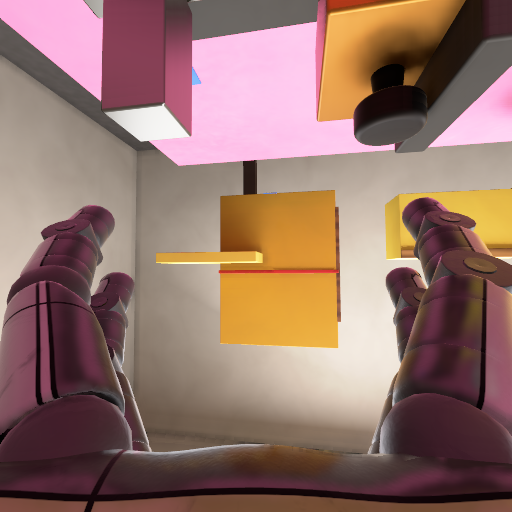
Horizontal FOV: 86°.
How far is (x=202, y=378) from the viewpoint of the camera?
2188mm

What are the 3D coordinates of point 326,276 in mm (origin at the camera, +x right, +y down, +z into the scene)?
(246, 71, 956)

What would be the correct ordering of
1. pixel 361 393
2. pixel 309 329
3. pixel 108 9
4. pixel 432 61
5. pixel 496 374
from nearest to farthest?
pixel 496 374, pixel 432 61, pixel 108 9, pixel 309 329, pixel 361 393

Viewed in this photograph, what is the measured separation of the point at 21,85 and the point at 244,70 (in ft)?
5.504

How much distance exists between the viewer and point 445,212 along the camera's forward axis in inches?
4.12

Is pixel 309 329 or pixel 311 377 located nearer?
pixel 309 329

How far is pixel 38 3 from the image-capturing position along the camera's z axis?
0.933ft

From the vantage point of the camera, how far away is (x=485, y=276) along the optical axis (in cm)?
6.8

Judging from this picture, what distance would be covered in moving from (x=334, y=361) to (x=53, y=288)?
219.5 centimetres

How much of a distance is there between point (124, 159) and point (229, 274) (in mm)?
1751

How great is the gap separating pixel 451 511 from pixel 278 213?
3.234 ft

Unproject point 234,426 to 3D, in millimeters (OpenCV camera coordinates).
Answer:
(-167, 1321, 2127)

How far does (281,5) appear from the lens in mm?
210

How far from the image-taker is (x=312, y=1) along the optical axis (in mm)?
207

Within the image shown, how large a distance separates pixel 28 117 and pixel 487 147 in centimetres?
284.8

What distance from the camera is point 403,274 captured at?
0.135m

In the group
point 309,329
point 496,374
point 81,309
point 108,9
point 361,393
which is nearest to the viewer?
point 496,374

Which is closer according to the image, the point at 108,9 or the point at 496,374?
the point at 496,374

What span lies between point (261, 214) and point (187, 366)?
5.561ft

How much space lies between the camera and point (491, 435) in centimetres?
3.7

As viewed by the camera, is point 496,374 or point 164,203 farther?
point 164,203

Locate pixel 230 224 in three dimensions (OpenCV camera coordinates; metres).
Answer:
(-0.095, -0.117, 1.023)

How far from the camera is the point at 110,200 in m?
2.043
